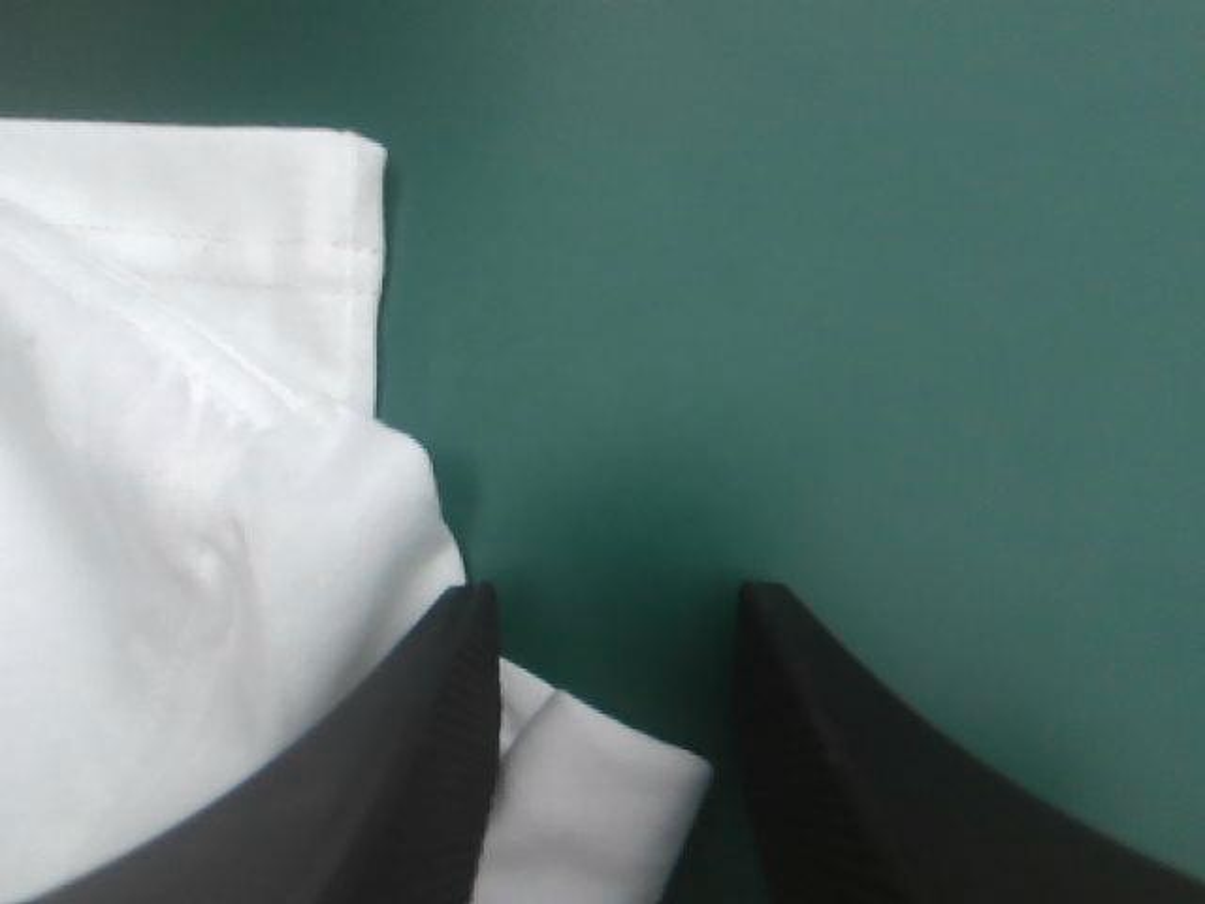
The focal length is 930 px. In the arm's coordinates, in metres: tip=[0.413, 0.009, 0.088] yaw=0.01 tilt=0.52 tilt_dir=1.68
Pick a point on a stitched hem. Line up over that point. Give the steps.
Stitched hem: pixel (285, 247)
Where the gripper would land: (614, 642)
Error right in the picture ≈ -0.052 m
Error up in the picture ≈ 0.060 m
Picture right, in the arm's axes = (cos(yaw), sin(yaw)) = (cos(0.01), sin(0.01)) = (1.000, 0.010)
Picture up, in the arm's axes = (-sin(yaw), cos(yaw)) = (-0.010, 1.000)
Move = error right × picture right + error up × picture up = -0.052 × (1.000, 0.010) + 0.060 × (-0.010, 1.000) = (-0.053, 0.059) m
Goal = tip + move = (0.413, 0.009) + (-0.053, 0.059) = (0.360, 0.068) m
Length of the move = √((-0.053)² + 0.059²) = 0.079 m
Already lined up (within 0.02 m)? 0.079 ≥ 0.02, so no
